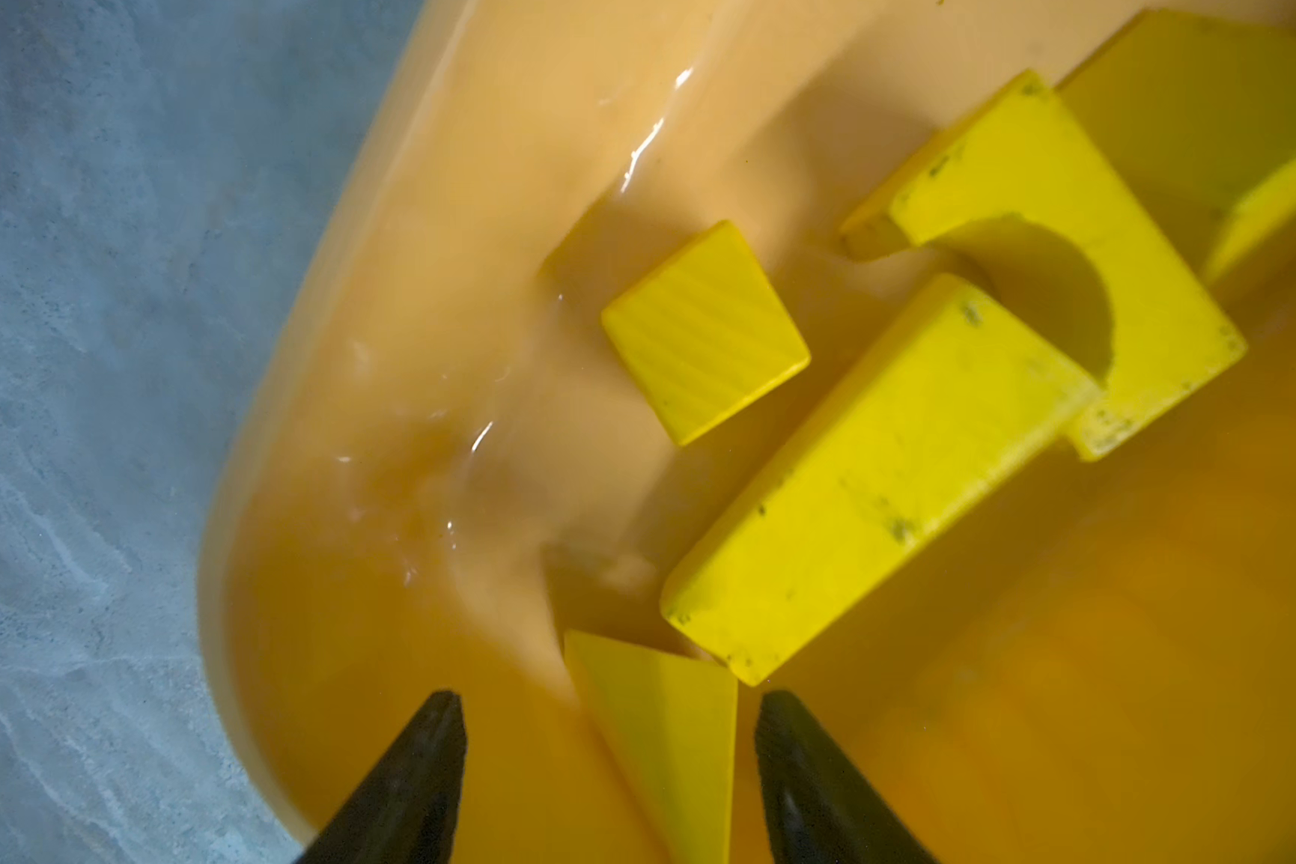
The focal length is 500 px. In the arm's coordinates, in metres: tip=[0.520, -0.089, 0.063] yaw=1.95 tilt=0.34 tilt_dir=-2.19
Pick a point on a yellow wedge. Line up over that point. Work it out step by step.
Yellow wedge: pixel (665, 752)
Spot straight below the gripper: (640, 586)
Error right in the picture: about 0.009 m
Error up in the picture: about -0.023 m
Picture right, in the arm's axes = (cos(yaw), sin(yaw)) = (cos(1.95), sin(1.95)) = (-0.370, 0.929)
Picture up, in the arm's axes = (-sin(yaw), cos(yaw)) = (-0.929, -0.370)
Move = error right * picture right + error up * picture up = 0.009 * (-0.370, 0.929) + (-0.023) * (-0.929, -0.370) = (0.018, 0.017) m
New position = tip + move = (0.520, -0.089) + (0.018, 0.017) = (0.538, -0.072) m
Length of the move = sqrt(0.018^2 + 0.017^2) = 0.025 m
Lined up already (within 0.02 m)? 0.025 >= 0.02, so no
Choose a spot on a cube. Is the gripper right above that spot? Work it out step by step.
Cube: pixel (704, 330)
Spot straight below the gripper: (640, 586)
Error right in the picture: about 0.016 m
Error up in the picture: about 0.065 m
Picture right, in the arm's axes = (cos(yaw), sin(yaw)) = (cos(1.95), sin(1.95)) = (-0.370, 0.929)
Picture up, in the arm's axes = (-sin(yaw), cos(yaw)) = (-0.929, -0.370)
Move = error right * picture right + error up * picture up = 0.016 * (-0.370, 0.929) + 0.065 * (-0.929, -0.370) = (-0.066, -0.009) m
New position = tip + move = (0.520, -0.089) + (-0.066, -0.009) = (0.454, -0.098) m
Length of the move = sqrt((-0.066)^2 + (-0.009)^2) = 0.067 m
Lined up (within 0.02 m)? 0.067 >= 0.02, so no
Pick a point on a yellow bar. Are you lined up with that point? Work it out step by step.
Yellow bar: pixel (871, 471)
Spot straight below the gripper: (640, 586)
Error right in the picture: about 0.050 m
Error up in the picture: about 0.038 m
Picture right, in the arm's axes = (cos(yaw), sin(yaw)) = (cos(1.95), sin(1.95)) = (-0.370, 0.929)
Picture up, in the arm's axes = (-sin(yaw), cos(yaw)) = (-0.929, -0.370)
Move = error right * picture right + error up * picture up = 0.050 * (-0.370, 0.929) + 0.038 * (-0.929, -0.370) = (-0.054, 0.032) m
New position = tip + move = (0.520, -0.089) + (-0.054, 0.032) = (0.466, -0.057) m
Length of the move = sqrt((-0.054)^2 + 0.032^2) = 0.063 m
Lined up (within 0.02 m)? 0.063 >= 0.02, so no
